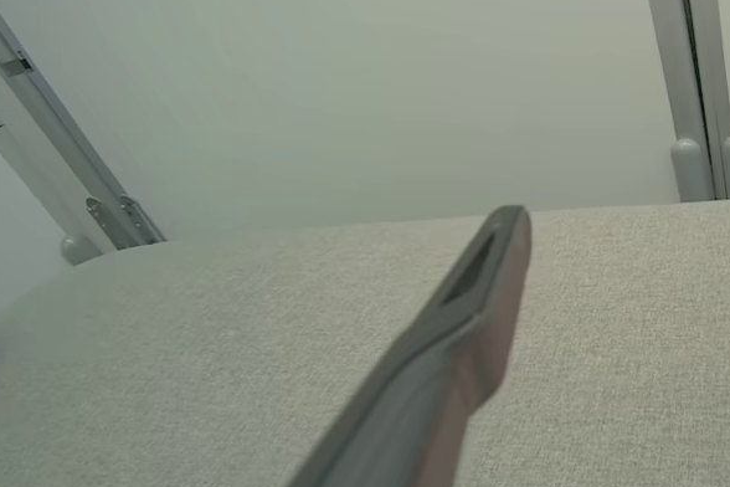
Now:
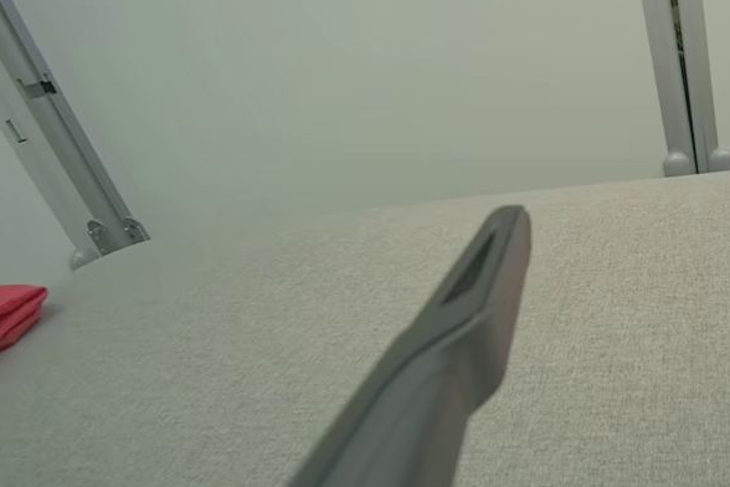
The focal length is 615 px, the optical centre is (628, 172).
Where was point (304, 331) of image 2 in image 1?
[206, 436]
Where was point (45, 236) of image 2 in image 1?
[33, 223]
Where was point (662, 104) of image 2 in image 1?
[669, 85]
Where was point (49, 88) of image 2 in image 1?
[26, 66]
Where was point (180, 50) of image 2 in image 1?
[148, 25]
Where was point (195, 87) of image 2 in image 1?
[169, 64]
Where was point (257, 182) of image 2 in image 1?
[245, 161]
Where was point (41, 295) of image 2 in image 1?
out of view
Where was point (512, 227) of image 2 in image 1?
on the gripper
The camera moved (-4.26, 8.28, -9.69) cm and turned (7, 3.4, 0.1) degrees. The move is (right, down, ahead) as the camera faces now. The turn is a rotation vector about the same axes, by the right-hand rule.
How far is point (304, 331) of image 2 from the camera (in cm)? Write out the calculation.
In image 1: (206, 436)
Lens distortion: too large to triangulate
Depth by eye ≈ 39.6 cm
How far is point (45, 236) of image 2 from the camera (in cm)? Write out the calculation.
In image 1: (33, 223)
Lens distortion: too large to triangulate
Depth by eye ≈ 90.2 cm
